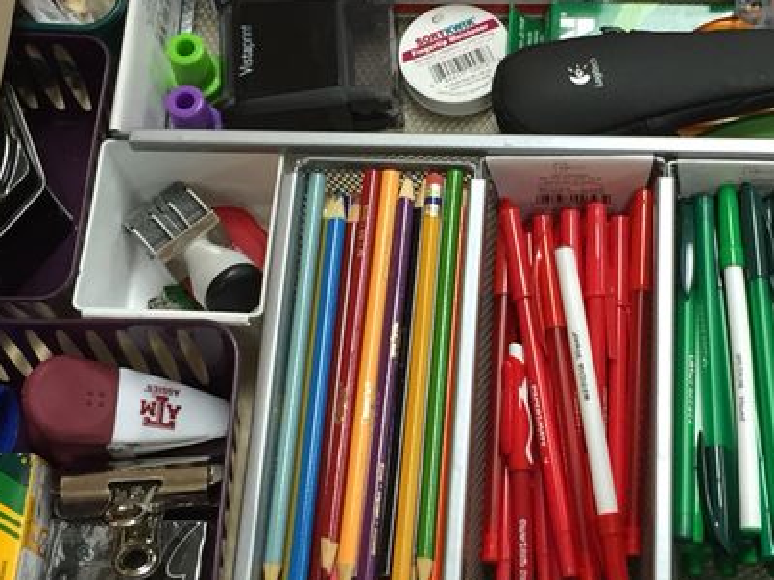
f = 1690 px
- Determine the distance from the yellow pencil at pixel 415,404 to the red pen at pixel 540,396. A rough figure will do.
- 5 cm.
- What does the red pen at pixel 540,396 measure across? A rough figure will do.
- 1 cm.
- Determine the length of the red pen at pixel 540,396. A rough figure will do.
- 15 cm.
